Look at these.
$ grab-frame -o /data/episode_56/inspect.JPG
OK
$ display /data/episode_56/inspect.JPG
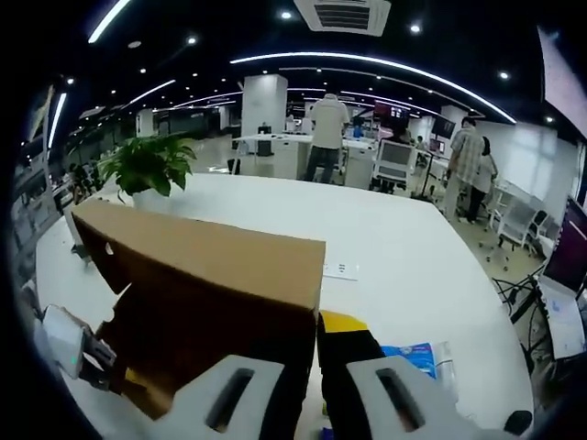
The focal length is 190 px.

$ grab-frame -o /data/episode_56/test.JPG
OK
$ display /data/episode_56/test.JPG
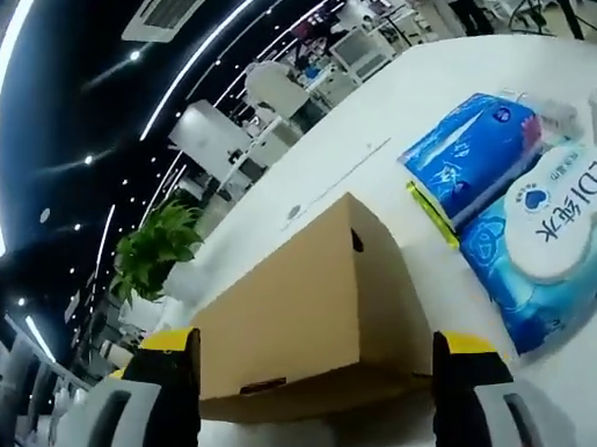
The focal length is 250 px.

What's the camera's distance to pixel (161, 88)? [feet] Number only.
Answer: 10.3
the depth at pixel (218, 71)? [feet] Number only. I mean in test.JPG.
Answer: 15.4
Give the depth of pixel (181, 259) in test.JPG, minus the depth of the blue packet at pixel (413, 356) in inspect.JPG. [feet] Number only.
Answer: 1.6
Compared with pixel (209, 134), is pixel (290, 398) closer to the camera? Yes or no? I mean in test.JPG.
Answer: yes
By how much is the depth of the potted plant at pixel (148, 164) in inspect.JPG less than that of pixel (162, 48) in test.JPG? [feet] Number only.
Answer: 6.2
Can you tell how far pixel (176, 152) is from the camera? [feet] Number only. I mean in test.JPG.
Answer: 17.1
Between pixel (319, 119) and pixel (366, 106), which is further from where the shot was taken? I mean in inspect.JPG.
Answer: pixel (366, 106)
